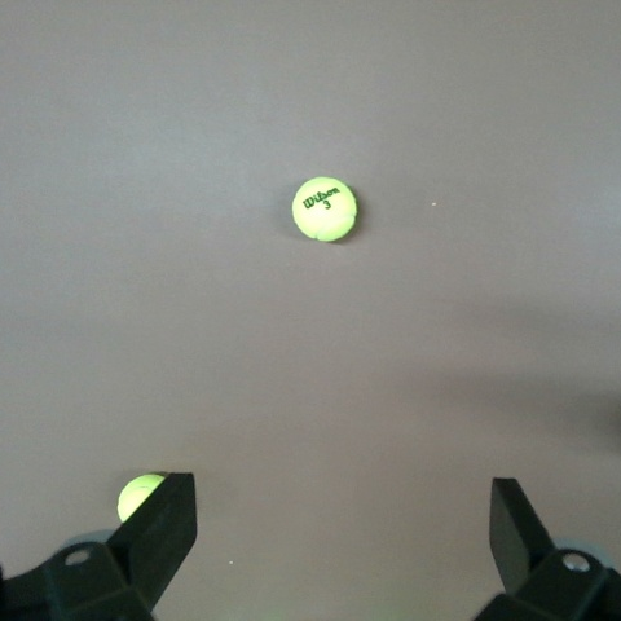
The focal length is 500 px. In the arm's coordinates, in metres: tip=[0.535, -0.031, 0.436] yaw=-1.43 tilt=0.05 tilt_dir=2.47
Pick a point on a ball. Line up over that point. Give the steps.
Ball: at (325, 207)
Spot straight below the gripper: (380, 322)
Offset right in the picture ~ -0.052 m
Offset up in the picture ~ 0.130 m
Picture right, in the arm's axes = (cos(yaw), sin(yaw)) = (cos(-1.43), sin(-1.43)) = (0.140, -0.990)
Picture up, in the arm's axes = (-sin(yaw), cos(yaw)) = (0.990, 0.140)
Move = offset right * picture right + offset up * picture up = -0.052 * (0.140, -0.990) + 0.130 * (0.990, 0.140) = (0.121, 0.070) m
Goal = tip + move = (0.535, -0.031) + (0.121, 0.070) = (0.656, 0.039) m
Distance to move = sqrt(0.121**2 + 0.070**2) = 0.140 m
Already lined up (within 0.02 m)? 0.140 >= 0.02, so no
